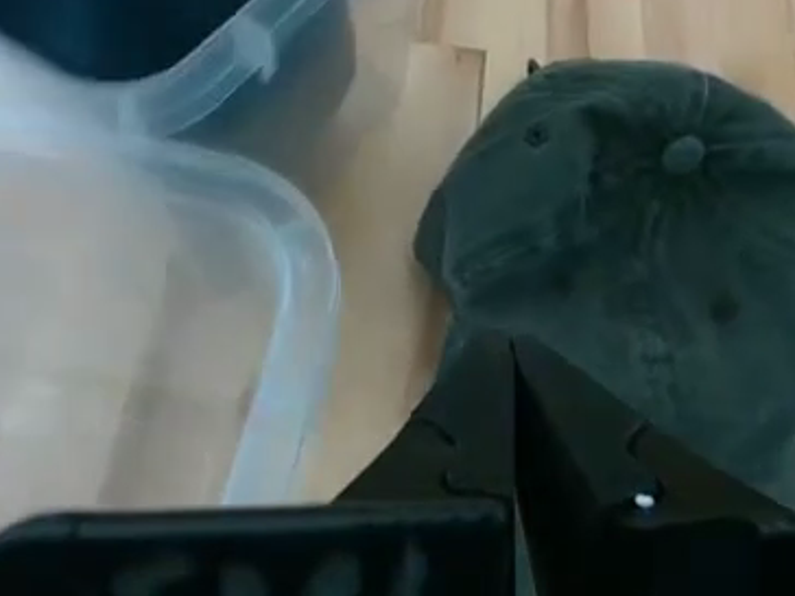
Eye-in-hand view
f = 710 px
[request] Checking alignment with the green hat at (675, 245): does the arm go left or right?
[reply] Right, that's it.
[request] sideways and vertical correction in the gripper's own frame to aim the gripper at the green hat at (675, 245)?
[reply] Go 8.2 centimeters right and 4.6 centimeters down.
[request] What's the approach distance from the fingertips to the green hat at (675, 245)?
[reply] Around 17.7 centimeters forward.
